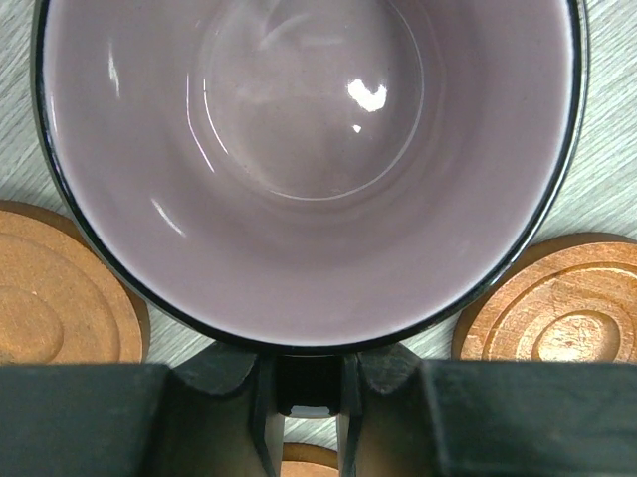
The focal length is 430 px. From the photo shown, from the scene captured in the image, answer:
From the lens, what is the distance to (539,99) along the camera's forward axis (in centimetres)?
8.6

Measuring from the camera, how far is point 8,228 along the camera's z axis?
0.162 meters

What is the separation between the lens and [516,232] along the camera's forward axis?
0.271ft

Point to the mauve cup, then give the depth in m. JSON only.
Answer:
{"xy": [308, 149], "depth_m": 0.156}

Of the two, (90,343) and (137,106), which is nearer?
(137,106)

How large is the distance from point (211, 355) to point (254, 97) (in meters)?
0.097

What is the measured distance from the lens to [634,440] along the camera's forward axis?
30 millimetres

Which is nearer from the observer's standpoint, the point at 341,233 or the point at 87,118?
the point at 87,118

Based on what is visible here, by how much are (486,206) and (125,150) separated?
8.4cm

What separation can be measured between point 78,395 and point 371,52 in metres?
0.139

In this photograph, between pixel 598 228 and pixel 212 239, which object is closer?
pixel 212 239

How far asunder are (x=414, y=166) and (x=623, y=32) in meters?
0.097

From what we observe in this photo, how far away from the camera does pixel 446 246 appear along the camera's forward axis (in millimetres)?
96

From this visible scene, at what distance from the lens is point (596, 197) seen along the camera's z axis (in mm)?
177

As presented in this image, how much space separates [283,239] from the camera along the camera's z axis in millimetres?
127

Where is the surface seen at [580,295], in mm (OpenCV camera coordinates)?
(113, 25, 184)

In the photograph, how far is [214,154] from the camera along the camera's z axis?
149 mm

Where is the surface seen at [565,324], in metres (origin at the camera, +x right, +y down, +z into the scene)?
(0.110, 0.038, 0.191)
